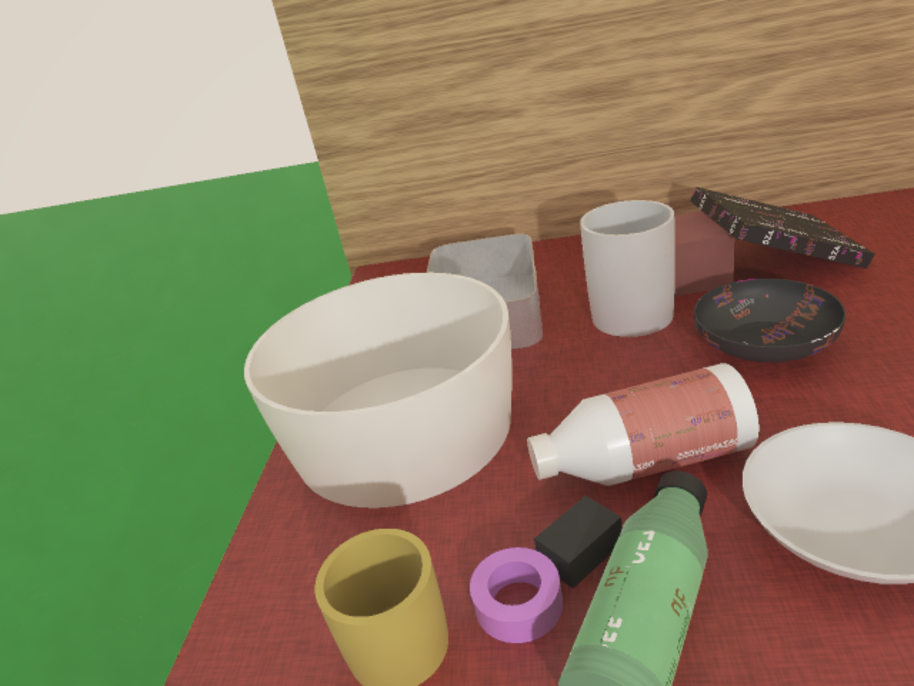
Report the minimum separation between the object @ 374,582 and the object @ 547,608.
17 mm
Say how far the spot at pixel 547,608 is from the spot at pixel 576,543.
46 mm
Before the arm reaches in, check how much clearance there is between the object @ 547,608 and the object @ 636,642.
24 mm
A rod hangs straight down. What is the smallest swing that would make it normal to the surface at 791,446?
56 deg
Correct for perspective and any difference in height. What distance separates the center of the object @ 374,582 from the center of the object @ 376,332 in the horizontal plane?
211 mm
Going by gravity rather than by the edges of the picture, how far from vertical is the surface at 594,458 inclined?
15 deg
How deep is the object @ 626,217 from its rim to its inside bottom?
103 mm
